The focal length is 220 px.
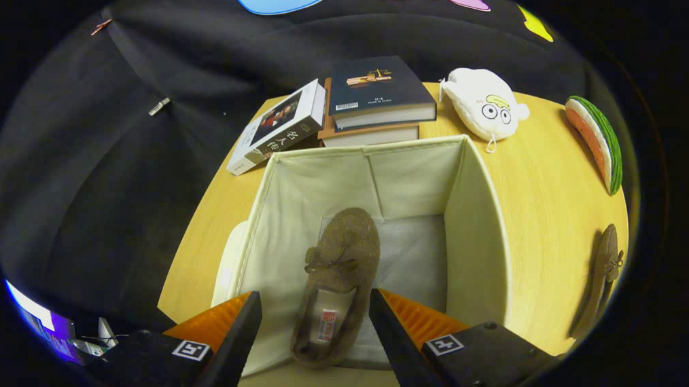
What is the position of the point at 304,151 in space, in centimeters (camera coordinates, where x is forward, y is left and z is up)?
(21.3, 3.8, 4.8)

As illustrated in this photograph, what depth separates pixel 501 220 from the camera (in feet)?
0.398

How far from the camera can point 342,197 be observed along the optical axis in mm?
282

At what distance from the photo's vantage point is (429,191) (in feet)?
0.818

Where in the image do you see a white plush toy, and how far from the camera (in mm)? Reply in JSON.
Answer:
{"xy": [484, 108], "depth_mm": 320}

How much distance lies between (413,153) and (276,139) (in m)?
0.291

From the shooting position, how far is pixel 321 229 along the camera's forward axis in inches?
12.55

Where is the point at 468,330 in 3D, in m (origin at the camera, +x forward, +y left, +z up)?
(0.070, -0.059, -0.068)

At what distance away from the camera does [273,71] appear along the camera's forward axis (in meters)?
0.632

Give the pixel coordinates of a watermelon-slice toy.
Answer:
(599, 143)

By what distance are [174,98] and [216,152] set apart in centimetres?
35.1

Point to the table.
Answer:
(541, 191)

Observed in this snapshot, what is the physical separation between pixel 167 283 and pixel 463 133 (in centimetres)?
75.5

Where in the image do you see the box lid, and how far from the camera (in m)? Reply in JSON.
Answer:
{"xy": [225, 265], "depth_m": 0.352}

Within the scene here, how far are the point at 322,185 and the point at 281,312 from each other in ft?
0.559

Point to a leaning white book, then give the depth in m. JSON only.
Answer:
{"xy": [280, 126], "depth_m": 0.403}

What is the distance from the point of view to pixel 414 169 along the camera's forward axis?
217mm

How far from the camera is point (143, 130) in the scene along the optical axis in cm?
57.0

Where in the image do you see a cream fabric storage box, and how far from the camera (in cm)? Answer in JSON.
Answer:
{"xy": [473, 218], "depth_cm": 17.5}

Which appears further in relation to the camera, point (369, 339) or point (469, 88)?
point (469, 88)

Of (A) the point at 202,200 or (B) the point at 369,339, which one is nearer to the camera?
(B) the point at 369,339

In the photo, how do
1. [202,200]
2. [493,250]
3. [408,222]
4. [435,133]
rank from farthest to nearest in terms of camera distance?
[202,200]
[435,133]
[408,222]
[493,250]

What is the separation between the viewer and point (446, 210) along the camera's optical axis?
0.283 meters
